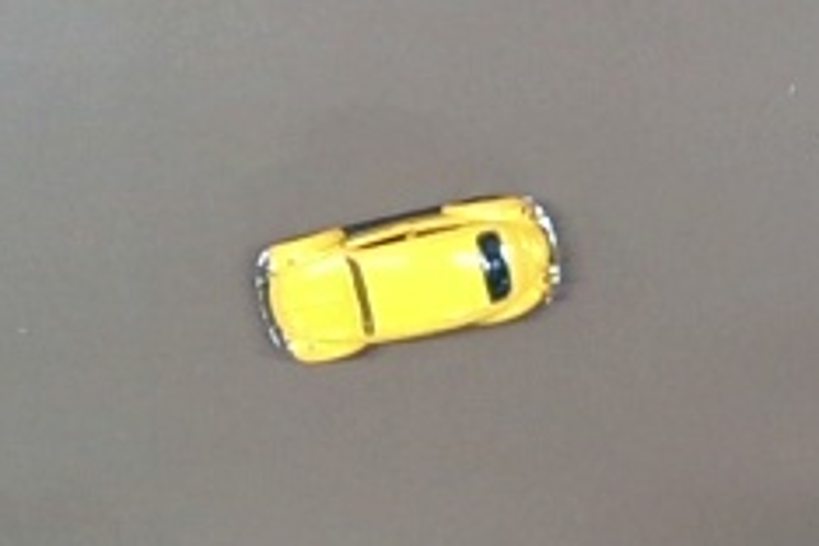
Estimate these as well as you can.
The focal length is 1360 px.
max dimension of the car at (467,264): 11 cm
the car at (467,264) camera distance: 48 cm
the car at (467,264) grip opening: 5 cm
